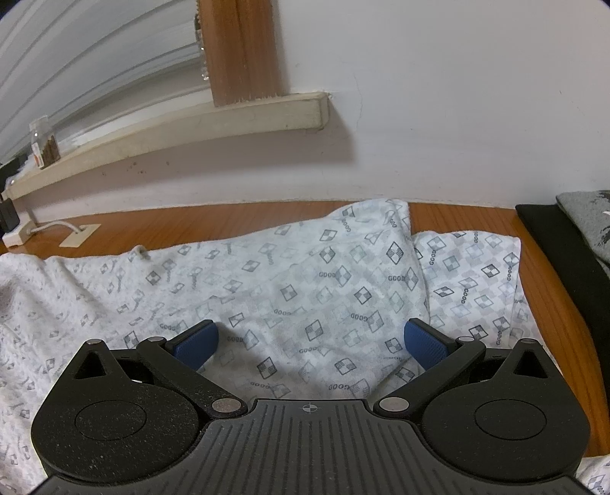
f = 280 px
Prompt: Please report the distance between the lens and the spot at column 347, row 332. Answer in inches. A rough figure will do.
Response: around 6 inches

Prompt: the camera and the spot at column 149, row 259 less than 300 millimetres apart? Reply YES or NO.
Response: YES

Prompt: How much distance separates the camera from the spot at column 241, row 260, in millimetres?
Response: around 206 millimetres

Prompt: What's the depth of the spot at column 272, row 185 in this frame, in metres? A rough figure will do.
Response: around 0.31 metres

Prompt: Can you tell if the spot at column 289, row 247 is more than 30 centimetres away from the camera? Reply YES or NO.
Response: NO

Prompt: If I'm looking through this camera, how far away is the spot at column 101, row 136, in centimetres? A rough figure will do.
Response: around 36 centimetres

